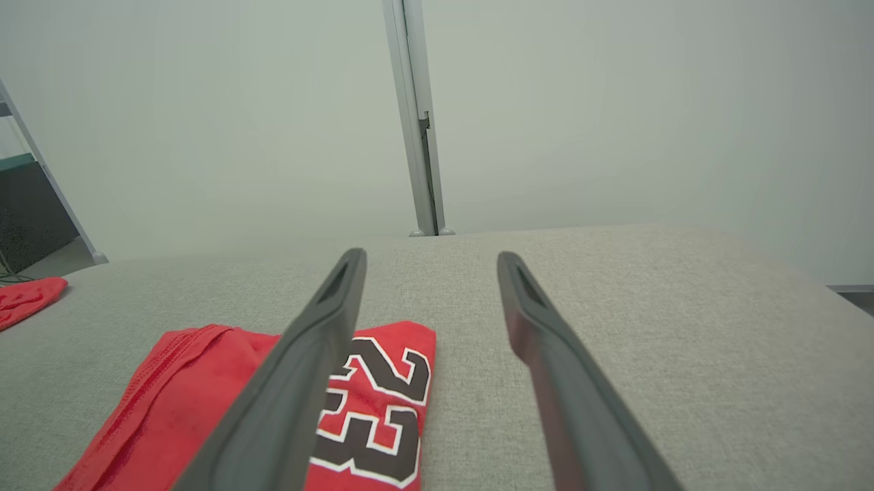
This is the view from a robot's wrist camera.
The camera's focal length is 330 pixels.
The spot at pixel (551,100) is 13.6 centimetres above the table.
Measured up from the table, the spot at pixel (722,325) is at 0.0 centimetres.
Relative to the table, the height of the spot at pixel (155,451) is 2.3 centimetres.
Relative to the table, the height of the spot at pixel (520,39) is 24.2 centimetres.
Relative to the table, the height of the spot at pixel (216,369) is 3.4 centimetres.
